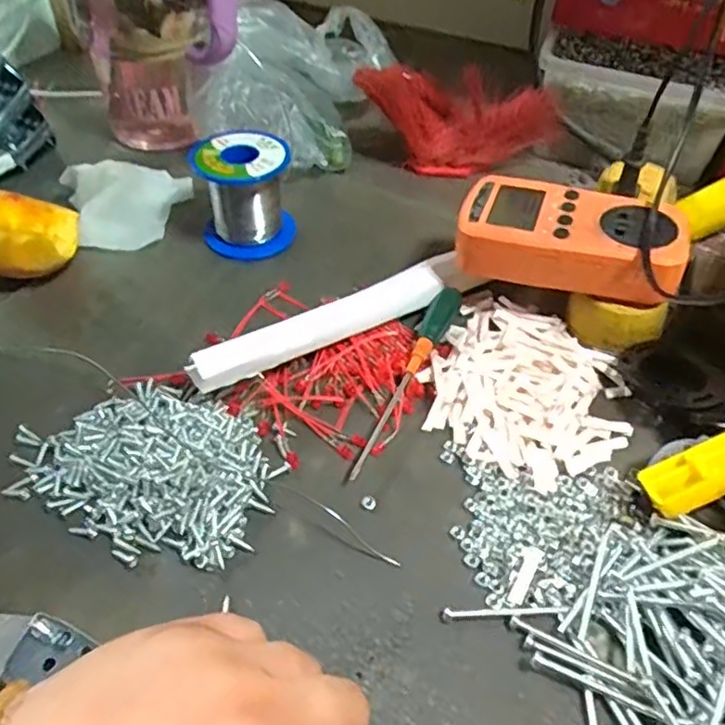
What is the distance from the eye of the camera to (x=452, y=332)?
39.7 centimetres

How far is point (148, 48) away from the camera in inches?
18.83

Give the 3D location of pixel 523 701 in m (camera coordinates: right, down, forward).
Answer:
(0.065, 0.137, 0.259)

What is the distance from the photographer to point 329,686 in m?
0.22

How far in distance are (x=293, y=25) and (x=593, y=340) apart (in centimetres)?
35.6

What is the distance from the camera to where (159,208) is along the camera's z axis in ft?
1.53

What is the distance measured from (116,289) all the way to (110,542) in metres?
0.18

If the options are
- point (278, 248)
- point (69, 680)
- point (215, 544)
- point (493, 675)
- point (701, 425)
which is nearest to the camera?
point (69, 680)

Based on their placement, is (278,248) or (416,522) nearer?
(416,522)

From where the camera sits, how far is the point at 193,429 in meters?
0.33

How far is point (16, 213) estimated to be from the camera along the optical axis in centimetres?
40.4

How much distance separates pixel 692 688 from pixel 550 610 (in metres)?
0.06

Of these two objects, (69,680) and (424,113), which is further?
(424,113)

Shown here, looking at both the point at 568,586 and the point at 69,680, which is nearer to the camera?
the point at 69,680

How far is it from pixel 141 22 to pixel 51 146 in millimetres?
129

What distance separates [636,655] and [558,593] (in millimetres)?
39

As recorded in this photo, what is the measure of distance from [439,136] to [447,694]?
0.41 m

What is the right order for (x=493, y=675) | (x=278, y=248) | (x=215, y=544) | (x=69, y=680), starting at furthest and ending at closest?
(x=278, y=248)
(x=215, y=544)
(x=493, y=675)
(x=69, y=680)

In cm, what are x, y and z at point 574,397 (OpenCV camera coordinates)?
(12.0, 2.0, 36.2)

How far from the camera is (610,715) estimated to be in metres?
0.25

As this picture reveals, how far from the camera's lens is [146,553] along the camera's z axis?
0.30 meters

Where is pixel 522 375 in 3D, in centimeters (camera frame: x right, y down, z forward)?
(9.3, 0.7, 37.1)

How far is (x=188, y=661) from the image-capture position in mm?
195
